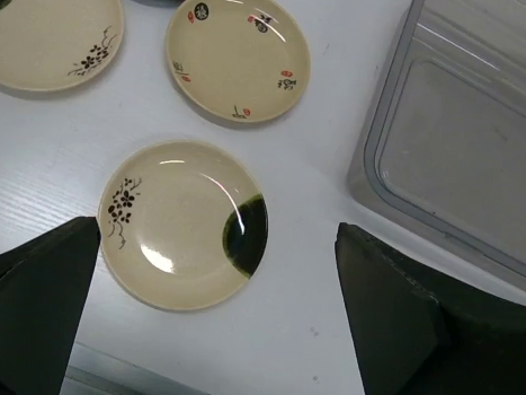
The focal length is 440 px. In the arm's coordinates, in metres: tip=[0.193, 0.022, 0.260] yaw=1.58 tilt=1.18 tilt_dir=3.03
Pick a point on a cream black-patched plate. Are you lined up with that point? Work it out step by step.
Cream black-patched plate: at (183, 211)
Where the gripper would land, going straight down: (147, 278)
Error right in the image: about 0.029 m
Error up in the image: about 0.061 m
Image right, in the arm's axes = (cos(yaw), sin(yaw)) = (cos(1.58), sin(1.58)) = (-0.009, 1.000)
Image up, in the arm's axes = (-sin(yaw), cos(yaw)) = (-1.000, -0.009)
Move = error right * image right + error up * image up = 0.029 * (-0.009, 1.000) + 0.061 * (-1.000, -0.009) = (-0.061, 0.028) m
New position = tip + move = (0.193, 0.022) + (-0.061, 0.028) = (0.132, 0.050) m
Length of the move = sqrt((-0.061)^2 + 0.028^2) = 0.067 m
Lined up (within 0.02 m)? 0.067 >= 0.02, so no
